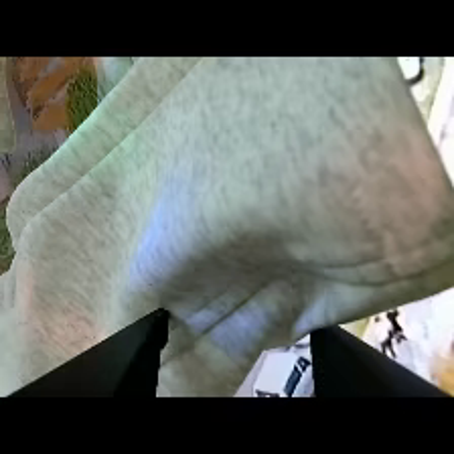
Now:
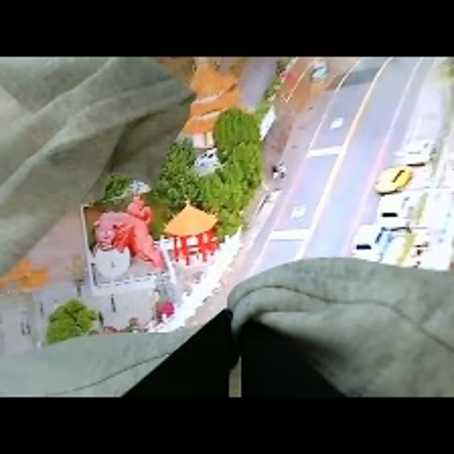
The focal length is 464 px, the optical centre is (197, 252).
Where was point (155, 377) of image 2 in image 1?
on the gripper
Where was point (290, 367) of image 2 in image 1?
on the gripper
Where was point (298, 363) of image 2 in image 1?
on the gripper
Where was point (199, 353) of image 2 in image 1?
on the gripper
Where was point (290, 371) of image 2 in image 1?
on the gripper
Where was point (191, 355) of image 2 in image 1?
on the gripper
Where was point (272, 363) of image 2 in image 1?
on the gripper
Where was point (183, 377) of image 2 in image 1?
on the gripper
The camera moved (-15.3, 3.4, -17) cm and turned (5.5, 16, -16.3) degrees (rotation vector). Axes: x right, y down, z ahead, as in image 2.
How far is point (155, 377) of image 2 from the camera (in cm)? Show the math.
In image 1: it moves with the camera, so can't triangulate
Depth ≈ 11.1 cm
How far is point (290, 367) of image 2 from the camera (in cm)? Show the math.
In image 1: it moves with the camera, so can't triangulate
Depth ≈ 11.7 cm
